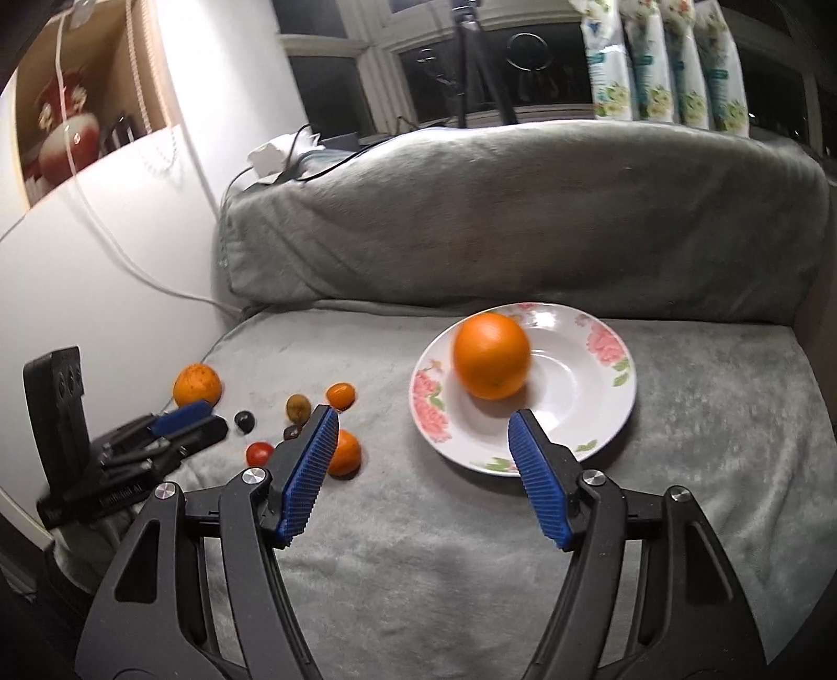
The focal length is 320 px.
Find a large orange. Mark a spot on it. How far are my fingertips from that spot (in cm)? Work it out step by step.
Where the fingertips would meet: pixel (423, 419), depth ~ 12.9 cm
Large orange: pixel (490, 354), depth ~ 22.1 cm
Forward = object depth - fingertip depth = 22.1 - 12.9 = 9.2 cm
Right of the fingertips ~ 4.8 cm
Down from the fingertips ~ -1.9 cm
Distance = sqrt(forward**2 + right**2 + down**2) = sqrt(9.2**2 + 4.8**2 + (-1.9)**2) = 10.5 cm
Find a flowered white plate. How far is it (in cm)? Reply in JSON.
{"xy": [602, 398], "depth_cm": 21.0}
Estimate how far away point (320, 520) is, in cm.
20.5
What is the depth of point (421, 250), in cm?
32.7
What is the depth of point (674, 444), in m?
0.170
